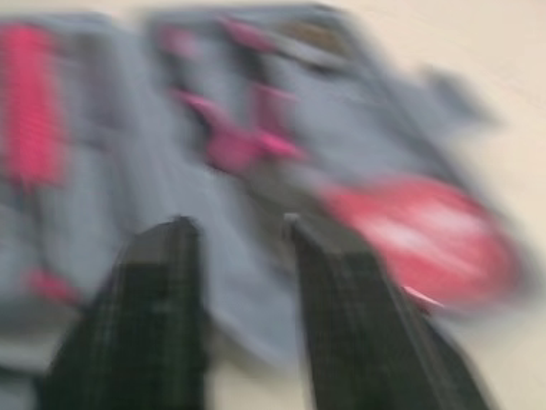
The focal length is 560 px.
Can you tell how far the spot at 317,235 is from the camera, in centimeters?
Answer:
From the viewpoint of this photo, the spot at 317,235 is 8.5 centimeters away.
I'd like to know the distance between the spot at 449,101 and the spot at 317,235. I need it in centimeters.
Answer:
The direct distance between the spot at 449,101 and the spot at 317,235 works out to 20.8 centimeters.
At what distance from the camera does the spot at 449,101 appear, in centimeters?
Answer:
From the lens, the spot at 449,101 is about 27.2 centimeters away.
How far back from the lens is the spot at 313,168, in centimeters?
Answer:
Seen from the camera, the spot at 313,168 lies at a depth of 23.5 centimeters.
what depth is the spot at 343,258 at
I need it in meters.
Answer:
Along the camera's viewing axis, the spot at 343,258 is 0.078 meters out.
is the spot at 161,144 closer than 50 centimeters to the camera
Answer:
yes
